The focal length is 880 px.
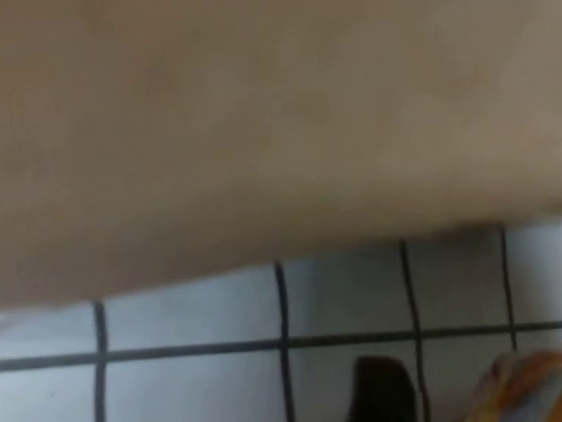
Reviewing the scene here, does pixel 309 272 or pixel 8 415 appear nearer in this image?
pixel 8 415

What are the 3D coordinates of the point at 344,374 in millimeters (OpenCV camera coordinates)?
(15, 40, 215)

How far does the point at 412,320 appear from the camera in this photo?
0.773 feet

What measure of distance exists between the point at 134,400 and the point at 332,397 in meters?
0.056

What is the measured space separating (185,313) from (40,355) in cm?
3.4

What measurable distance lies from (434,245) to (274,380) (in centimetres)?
7.1

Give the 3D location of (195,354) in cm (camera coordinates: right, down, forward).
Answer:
(-1.8, 3.0, 18.6)

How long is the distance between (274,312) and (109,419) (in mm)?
48

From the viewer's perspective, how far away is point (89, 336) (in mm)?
169

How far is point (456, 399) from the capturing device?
243 mm

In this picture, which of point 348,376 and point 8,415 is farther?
point 348,376

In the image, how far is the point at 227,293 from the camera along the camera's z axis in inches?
7.64

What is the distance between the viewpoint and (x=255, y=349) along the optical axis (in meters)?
0.197

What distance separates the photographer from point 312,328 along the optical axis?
0.689 ft

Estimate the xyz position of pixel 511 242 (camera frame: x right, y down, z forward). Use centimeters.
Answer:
(7.2, 1.0, 27.4)

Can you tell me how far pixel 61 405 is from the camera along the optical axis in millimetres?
164

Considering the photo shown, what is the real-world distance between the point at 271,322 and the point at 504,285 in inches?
3.79

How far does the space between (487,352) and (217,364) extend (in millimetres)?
99

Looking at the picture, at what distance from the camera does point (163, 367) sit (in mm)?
180

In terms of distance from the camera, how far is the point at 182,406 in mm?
182
